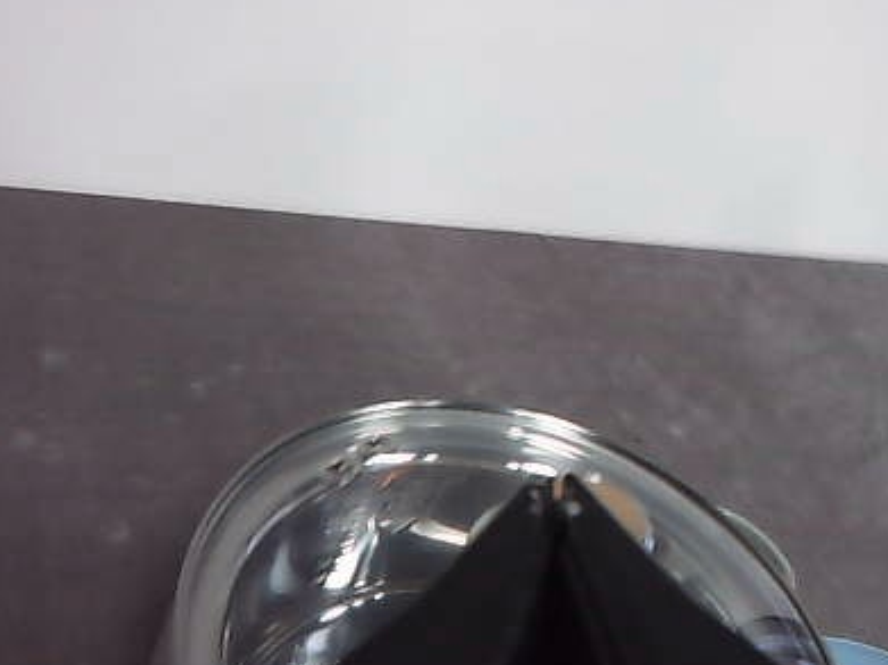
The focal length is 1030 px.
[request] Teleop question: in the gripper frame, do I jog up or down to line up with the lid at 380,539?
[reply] down
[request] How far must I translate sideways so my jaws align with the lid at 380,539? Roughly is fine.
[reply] 67 millimeters to the left
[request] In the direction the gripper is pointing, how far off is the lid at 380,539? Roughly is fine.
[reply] 227 millimeters
